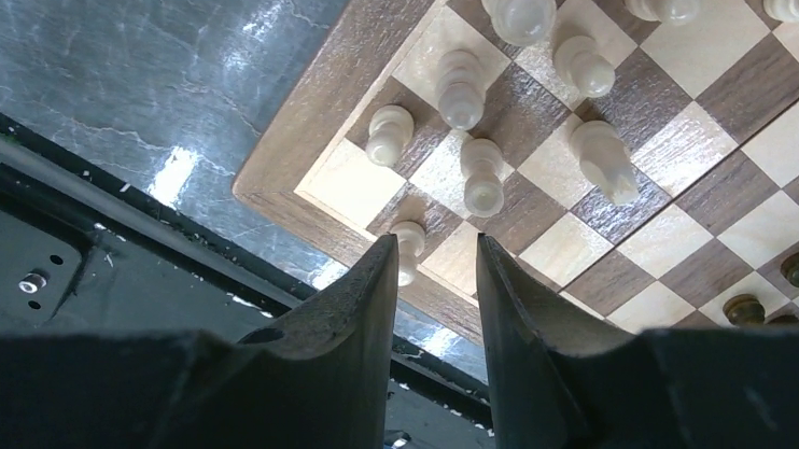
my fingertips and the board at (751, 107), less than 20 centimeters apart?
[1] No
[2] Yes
2
